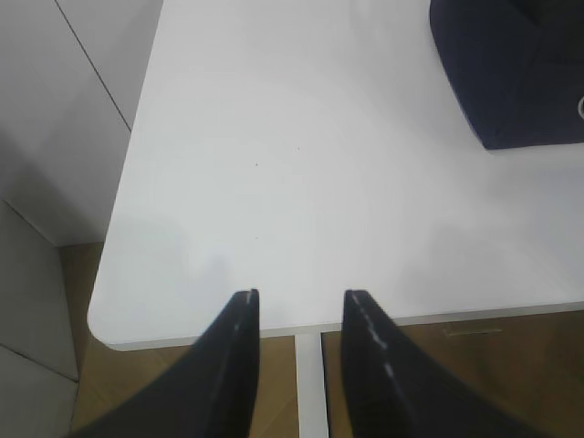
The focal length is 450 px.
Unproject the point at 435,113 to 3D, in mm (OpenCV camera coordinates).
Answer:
(143, -90, 449)

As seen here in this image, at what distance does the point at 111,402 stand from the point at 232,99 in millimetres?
951

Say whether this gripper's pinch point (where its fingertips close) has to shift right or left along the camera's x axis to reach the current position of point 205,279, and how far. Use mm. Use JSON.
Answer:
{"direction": "left", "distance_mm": 73}

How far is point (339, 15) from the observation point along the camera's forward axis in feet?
1.86

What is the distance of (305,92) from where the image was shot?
1.604ft

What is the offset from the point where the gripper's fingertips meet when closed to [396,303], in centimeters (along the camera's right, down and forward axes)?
(7.6, 3.9, 21.9)

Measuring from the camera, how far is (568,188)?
14.88 inches

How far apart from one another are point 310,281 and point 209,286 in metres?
0.08

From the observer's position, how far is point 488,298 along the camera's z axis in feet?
1.09

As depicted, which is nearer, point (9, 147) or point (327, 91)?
point (327, 91)

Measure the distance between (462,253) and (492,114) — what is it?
0.12m

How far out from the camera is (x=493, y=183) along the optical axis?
0.39 metres

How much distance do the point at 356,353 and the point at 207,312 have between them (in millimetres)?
267

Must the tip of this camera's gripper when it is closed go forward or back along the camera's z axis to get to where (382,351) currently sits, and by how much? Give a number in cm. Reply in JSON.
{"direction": "back", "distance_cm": 3.4}

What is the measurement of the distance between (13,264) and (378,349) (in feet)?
3.94

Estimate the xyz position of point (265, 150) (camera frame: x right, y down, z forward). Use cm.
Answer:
(-2.7, -5.4, 44.3)

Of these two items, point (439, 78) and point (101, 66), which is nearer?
point (439, 78)

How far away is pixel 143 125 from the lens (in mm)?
477

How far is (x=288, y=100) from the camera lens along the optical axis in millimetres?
483

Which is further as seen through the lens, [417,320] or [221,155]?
[221,155]

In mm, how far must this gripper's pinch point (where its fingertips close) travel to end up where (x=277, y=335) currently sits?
236

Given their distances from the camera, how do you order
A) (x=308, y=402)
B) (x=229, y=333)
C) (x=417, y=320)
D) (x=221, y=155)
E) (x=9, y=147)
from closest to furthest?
(x=229, y=333)
(x=417, y=320)
(x=221, y=155)
(x=308, y=402)
(x=9, y=147)

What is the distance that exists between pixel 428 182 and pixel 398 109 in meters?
0.10

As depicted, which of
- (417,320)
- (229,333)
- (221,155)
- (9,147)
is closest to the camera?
(229,333)

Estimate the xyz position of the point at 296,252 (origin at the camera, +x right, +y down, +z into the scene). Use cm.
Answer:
(0.3, 4.0, 37.3)

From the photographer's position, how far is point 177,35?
1.869ft

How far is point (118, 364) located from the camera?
46.11 inches
